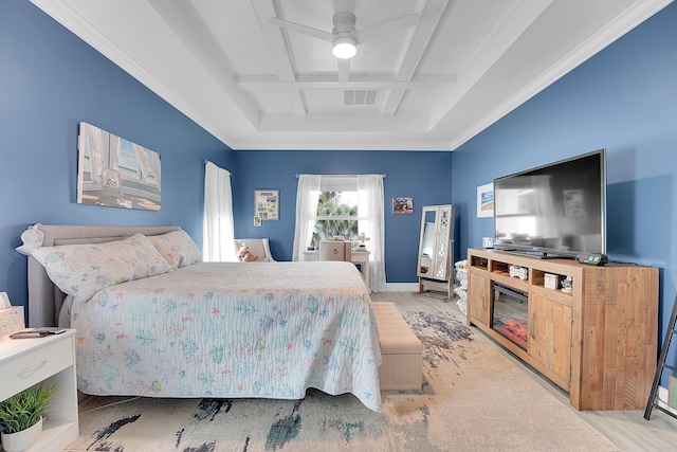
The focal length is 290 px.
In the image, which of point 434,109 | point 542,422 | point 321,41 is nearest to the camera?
point 542,422

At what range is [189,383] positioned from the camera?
1734 millimetres

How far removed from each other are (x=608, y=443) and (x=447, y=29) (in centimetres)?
295

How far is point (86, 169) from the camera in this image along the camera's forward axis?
211 centimetres

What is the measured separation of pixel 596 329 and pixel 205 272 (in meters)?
2.78

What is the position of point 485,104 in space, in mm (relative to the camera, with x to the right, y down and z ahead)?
(1681, -1396, 3371)

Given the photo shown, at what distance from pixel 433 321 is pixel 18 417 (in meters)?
3.36

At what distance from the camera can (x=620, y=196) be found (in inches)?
81.2

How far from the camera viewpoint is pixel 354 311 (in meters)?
1.73

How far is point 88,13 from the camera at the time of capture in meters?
1.94

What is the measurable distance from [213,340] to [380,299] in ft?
10.6

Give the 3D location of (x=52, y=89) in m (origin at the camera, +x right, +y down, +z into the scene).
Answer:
(-1.83, -0.87, 1.88)

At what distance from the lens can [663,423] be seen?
5.51 ft

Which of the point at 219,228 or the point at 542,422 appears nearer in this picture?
the point at 542,422

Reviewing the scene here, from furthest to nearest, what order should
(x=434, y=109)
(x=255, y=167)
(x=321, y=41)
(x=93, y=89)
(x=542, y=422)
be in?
(x=255, y=167)
(x=434, y=109)
(x=321, y=41)
(x=93, y=89)
(x=542, y=422)

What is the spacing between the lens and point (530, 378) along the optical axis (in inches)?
86.1

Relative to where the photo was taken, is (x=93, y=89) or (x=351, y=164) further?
(x=351, y=164)

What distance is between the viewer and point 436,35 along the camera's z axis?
99.2 inches

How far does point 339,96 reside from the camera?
3.79m

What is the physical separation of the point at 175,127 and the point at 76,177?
4.54 feet

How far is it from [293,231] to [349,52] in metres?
3.29

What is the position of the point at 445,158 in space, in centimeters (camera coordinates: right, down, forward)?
(188, -118, 514)
